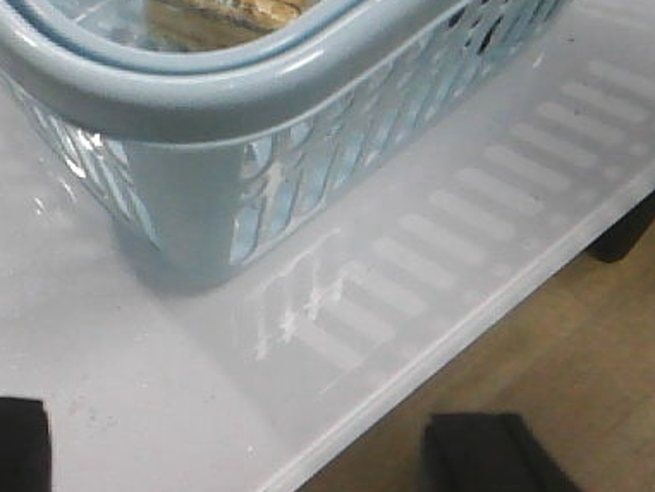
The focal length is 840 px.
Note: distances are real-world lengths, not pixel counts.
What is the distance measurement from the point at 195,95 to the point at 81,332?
196 millimetres

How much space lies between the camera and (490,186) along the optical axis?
0.41 metres

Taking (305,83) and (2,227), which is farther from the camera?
(2,227)

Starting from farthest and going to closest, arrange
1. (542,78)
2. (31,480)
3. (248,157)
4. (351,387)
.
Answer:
(542,78) > (351,387) > (248,157) > (31,480)

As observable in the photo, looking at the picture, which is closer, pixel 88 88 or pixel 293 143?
pixel 88 88

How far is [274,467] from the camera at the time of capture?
34.1cm

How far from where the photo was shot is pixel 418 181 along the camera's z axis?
1.339ft

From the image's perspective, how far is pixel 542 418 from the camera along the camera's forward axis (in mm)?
1157

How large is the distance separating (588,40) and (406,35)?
0.864 ft

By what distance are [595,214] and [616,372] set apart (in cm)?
85.1

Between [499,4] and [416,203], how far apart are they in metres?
0.10

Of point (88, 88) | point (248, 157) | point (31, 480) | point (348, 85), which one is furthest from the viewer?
point (248, 157)

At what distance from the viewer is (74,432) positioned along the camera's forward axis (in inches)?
13.33

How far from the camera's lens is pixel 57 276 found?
1.213 ft

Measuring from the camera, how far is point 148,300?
0.37 m

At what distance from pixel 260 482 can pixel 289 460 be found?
1.5cm

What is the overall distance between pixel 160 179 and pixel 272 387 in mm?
123

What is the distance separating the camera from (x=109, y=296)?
36.8 cm

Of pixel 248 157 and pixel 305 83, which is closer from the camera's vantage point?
pixel 305 83

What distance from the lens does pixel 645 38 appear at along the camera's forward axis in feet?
1.50

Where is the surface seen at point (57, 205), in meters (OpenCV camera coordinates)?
(-0.126, -0.019, 0.386)

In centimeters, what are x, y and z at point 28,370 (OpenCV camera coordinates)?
(-12.7, 5.3, 34.9)

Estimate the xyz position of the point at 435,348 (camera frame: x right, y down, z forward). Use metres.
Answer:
(0.047, 0.044, 0.371)
